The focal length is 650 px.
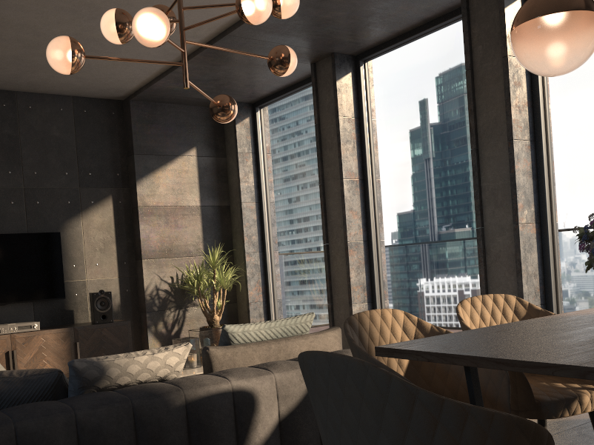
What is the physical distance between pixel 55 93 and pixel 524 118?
4925mm

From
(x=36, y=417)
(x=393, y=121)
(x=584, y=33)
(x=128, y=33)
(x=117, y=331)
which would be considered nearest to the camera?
(x=584, y=33)

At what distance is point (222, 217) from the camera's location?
8050 millimetres

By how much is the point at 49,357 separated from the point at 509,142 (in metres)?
4.71

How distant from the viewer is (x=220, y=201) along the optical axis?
806cm

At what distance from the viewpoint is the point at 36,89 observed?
22.9 feet

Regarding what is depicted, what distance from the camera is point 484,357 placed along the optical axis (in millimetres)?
1624

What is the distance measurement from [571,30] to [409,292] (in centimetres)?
439

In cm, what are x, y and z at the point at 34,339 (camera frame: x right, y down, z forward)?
(-258, 115, 633)

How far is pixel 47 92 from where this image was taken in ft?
23.4

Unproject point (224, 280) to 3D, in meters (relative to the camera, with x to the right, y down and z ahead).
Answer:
(-0.80, 0.65, 7.25)

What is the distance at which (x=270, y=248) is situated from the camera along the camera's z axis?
7893 mm

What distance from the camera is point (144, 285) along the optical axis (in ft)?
24.2

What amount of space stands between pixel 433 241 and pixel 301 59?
2.23m

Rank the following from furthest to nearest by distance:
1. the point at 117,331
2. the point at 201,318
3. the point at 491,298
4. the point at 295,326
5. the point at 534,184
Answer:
the point at 201,318, the point at 117,331, the point at 534,184, the point at 295,326, the point at 491,298

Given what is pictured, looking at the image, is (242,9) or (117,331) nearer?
(242,9)

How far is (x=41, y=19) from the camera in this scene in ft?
17.0

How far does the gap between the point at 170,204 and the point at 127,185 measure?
1.74ft

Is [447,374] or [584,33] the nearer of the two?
[584,33]

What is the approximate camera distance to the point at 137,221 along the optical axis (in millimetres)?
7466

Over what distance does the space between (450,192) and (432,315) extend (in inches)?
43.3

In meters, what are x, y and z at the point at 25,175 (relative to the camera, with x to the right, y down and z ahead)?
(-2.87, -0.50, 6.95)

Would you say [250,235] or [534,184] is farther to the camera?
[250,235]
